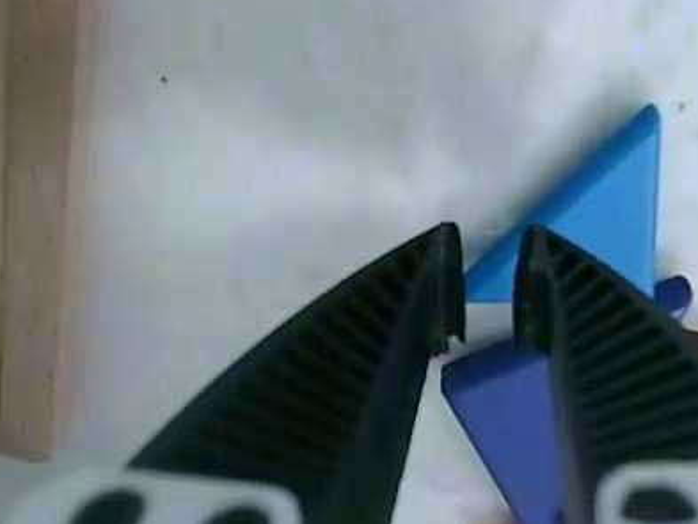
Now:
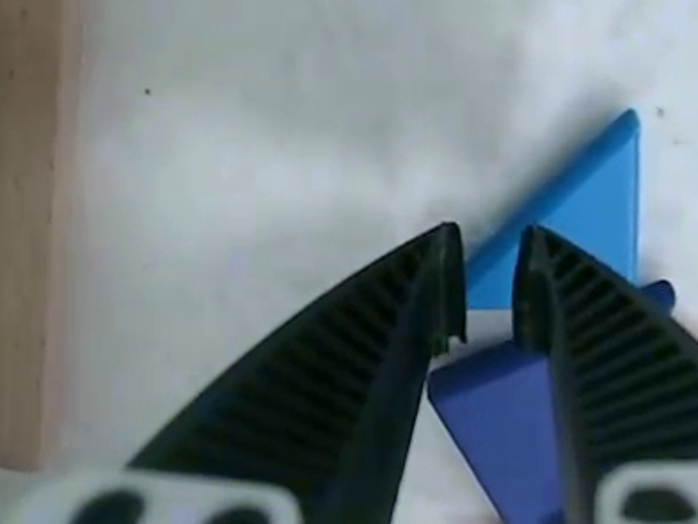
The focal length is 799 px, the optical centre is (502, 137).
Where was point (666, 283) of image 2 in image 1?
[683, 278]
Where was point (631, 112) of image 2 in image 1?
[652, 107]
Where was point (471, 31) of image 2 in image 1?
[491, 23]
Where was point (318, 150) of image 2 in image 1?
[335, 141]
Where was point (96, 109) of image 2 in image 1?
[111, 97]
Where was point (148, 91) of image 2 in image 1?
[164, 79]
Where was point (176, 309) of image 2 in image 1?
[189, 300]
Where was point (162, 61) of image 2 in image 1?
[179, 50]
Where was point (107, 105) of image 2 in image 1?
[122, 94]
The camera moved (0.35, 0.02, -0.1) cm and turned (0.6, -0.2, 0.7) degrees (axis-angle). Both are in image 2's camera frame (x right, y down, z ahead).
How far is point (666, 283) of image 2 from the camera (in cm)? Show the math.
In image 1: (683, 278)
Lens distortion: small
Without the rotation = (683, 278) rotated by (-0.6, 0.2, -0.7) degrees = (688, 285)
Shift in x = 688 - 666 = 22 px
Pixels from centre = 688 - 502 = 186 px
Depth = (focal length * move right - pixels from centre * move ahead) / shift = (799 * 0.35 - 186 * (-0.1)) / 22 = (279.65 - (-18.6)) / 22 = 298.25 / 22 = 13.6 cm
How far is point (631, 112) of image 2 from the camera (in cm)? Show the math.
In image 1: (652, 107)
Lens distortion: small
Without the rotation = (652, 107) rotated by (-0.6, 0.2, -0.7) degrees = (655, 114)
Shift in x = 655 - 631 = 24 px
Pixels from centre = 655 - 502 = 153 px
Depth = (focal length * move right - pixels from centre * move ahead) / shift = (799 * 0.35 - 153 * (-0.1)) / 24 = (279.65 - (-15.3)) / 24 = 294.95 / 24 = 12.3 cm
